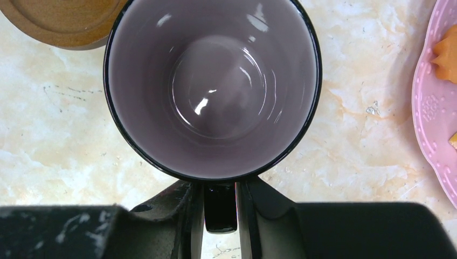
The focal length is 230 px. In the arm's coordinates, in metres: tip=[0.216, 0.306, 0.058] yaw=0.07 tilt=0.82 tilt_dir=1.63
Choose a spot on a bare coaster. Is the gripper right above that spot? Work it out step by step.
Bare coaster: at (64, 19)
Going straight down, the gripper lands at: (222, 163)
Offset right in the picture ≈ -0.117 m
Offset up in the picture ≈ 0.101 m
Picture right, in the arm's axes = (cos(yaw), sin(yaw)) = (cos(0.07), sin(0.07)) = (0.998, 0.070)
Picture up, in the arm's axes = (-sin(yaw), cos(yaw)) = (-0.070, 0.998)
Move = offset right * picture right + offset up * picture up = -0.117 * (0.998, 0.070) + 0.101 * (-0.070, 0.998) = (-0.124, 0.093) m
Goal = tip + move = (0.216, 0.306) + (-0.124, 0.093) = (0.092, 0.399) m
Distance to move = sqrt((-0.124)^2 + 0.093^2) = 0.155 m
Lined up (within 0.02 m)? 0.155 >= 0.02, so no
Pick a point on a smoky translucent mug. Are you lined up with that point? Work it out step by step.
Smoky translucent mug: at (213, 86)
Going straight down, the gripper lands at: (222, 163)
Offset right in the picture ≈ -0.007 m
Offset up in the picture ≈ 0.049 m
Picture right, in the arm's axes = (cos(yaw), sin(yaw)) = (cos(0.07), sin(0.07)) = (0.998, 0.070)
Picture up, in the arm's axes = (-sin(yaw), cos(yaw)) = (-0.070, 0.998)
Move = offset right * picture right + offset up * picture up = -0.007 * (0.998, 0.070) + 0.049 * (-0.070, 0.998) = (-0.010, 0.048) m
Goal = tip + move = (0.216, 0.306) + (-0.010, 0.048) = (0.206, 0.354) m
Distance to move = sqrt((-0.010)^2 + 0.048^2) = 0.049 m
Lined up (within 0.02 m)? 0.049 >= 0.02, so no
